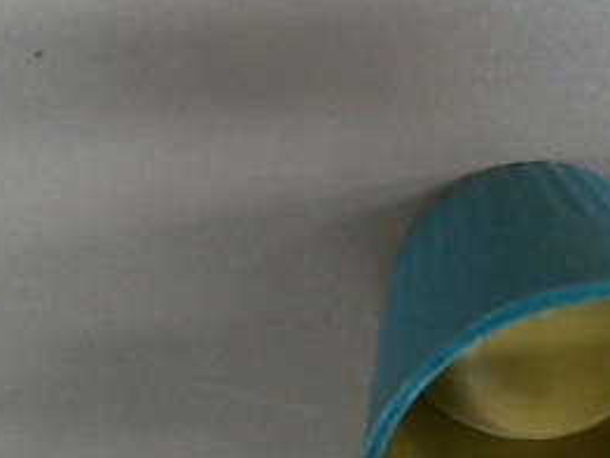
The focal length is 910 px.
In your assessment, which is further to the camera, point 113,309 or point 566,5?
point 113,309

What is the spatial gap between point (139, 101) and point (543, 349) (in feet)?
0.391

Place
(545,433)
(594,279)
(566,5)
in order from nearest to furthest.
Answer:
1. (594,279)
2. (566,5)
3. (545,433)

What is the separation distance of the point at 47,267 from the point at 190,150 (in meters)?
0.051

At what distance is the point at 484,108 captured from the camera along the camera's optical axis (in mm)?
217

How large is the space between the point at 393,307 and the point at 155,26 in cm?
9.0

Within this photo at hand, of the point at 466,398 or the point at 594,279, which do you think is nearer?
the point at 594,279

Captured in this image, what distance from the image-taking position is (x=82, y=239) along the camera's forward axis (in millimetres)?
240

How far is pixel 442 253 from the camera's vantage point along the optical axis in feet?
0.590

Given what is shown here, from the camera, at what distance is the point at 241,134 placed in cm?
22.7

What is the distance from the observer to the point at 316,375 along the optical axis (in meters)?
0.243

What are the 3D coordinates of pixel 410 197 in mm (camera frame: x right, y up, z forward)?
(27, 8, 226)

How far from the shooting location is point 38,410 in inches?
10.09

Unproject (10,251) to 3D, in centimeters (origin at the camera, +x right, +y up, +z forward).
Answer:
(-7.6, -0.6, 24.4)

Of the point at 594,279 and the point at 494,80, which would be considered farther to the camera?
the point at 494,80

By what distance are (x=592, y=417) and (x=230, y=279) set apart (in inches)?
3.97

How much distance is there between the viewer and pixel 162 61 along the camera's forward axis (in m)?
0.224

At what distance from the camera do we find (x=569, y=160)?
219 millimetres

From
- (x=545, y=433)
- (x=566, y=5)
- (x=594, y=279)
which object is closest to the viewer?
(x=594, y=279)

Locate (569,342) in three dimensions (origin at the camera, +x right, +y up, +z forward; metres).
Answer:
(0.067, -0.029, 0.226)

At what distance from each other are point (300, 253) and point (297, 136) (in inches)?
1.20

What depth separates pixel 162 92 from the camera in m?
0.226

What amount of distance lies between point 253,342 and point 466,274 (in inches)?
3.96
